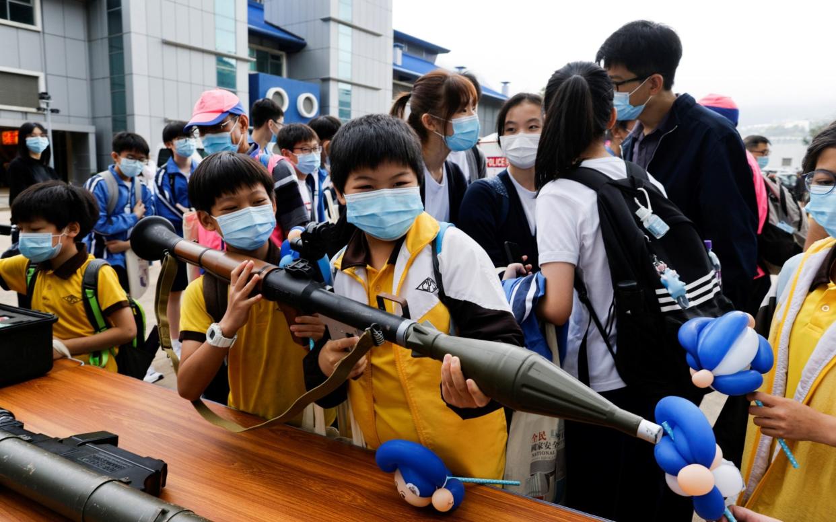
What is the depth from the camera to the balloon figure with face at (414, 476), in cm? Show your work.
Edges: (386, 441), (451, 511)
Physical span parallel to the image plane ≈ 21.4 cm
Apparent span = sqrt((451 - 386)^2 + (511 - 441)^2) = 96 px
Focal length ≈ 540 px
Distance from the camera = focal length * physical span / apparent span = 540 * 21.4 / 96 = 120.4 cm
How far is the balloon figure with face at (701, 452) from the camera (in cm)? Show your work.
Edges: (660, 399), (736, 521)
Physical span parallel to the image plane ≈ 24.6 cm
Apparent span = sqrt((736 - 660)^2 + (521 - 399)^2) = 144 px
Distance from the camera = focal length * physical span / apparent span = 540 * 24.6 / 144 = 92.2 cm
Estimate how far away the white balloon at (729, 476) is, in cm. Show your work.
Edges: (719, 465), (738, 494)
Physical span parallel to the image plane ≈ 6.6 cm
Apparent span = sqrt((738 - 719)^2 + (494 - 465)^2) = 35 px
Distance from the camera = focal length * physical span / apparent span = 540 * 6.6 / 35 = 101.8 cm
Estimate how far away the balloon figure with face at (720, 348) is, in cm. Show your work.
Edges: (681, 346), (771, 346)
Physical span parallel to the image plane ≈ 19.2 cm
Apparent span = 771 - 681 = 90 px
Distance from the camera = focal length * physical span / apparent span = 540 * 19.2 / 90 = 115.2 cm
